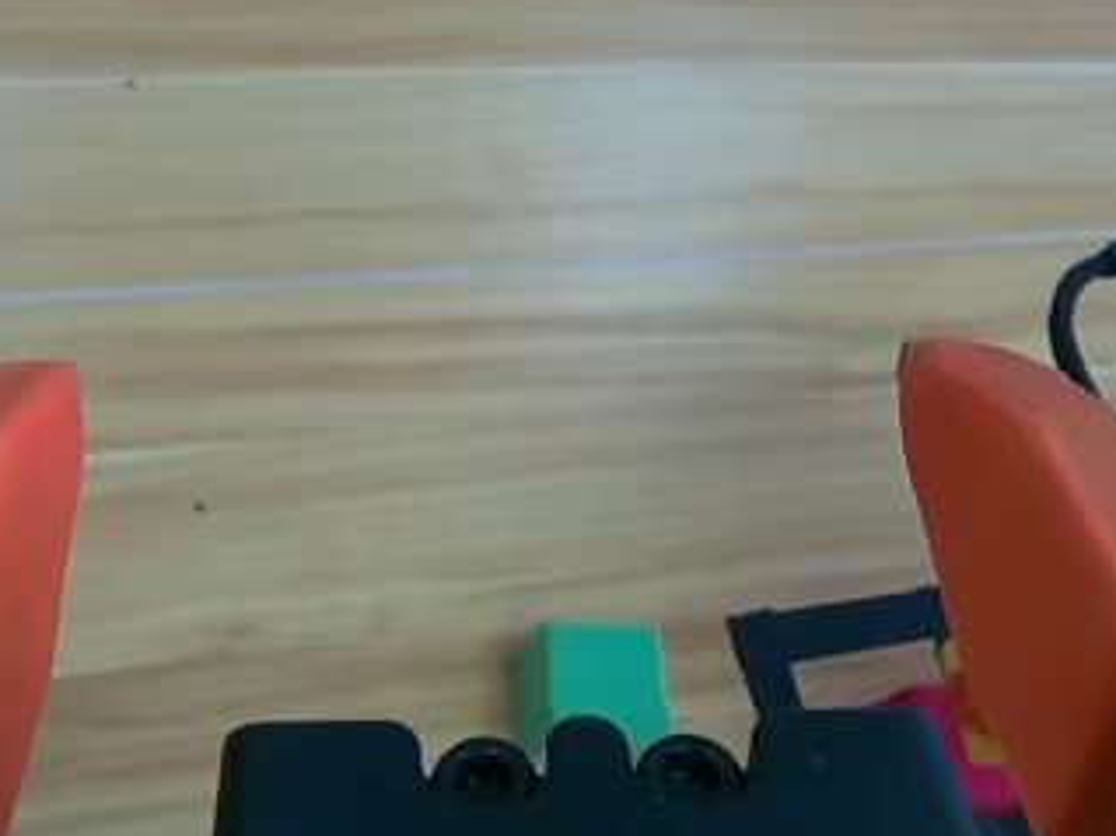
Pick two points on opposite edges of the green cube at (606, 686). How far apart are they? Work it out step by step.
Physical size ≈ 5.1 cm
Edges: (514, 690), (665, 684)
Size in pixels = √((665 − 514)² + (690 − 684)²) = 151 px
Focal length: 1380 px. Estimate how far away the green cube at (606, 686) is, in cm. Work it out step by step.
Distance from the camera = focal length × physical size / size in pixels = 1380 × 5.1 / 151 = 46.6 cm
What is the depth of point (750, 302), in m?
0.58
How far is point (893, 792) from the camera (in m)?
0.07
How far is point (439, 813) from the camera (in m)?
0.08
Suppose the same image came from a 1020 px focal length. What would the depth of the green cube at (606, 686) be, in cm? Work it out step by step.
Distance from the camera = focal length × physical size / size in pixels = 1020 × 5.1 / 151 = 34.5 cm
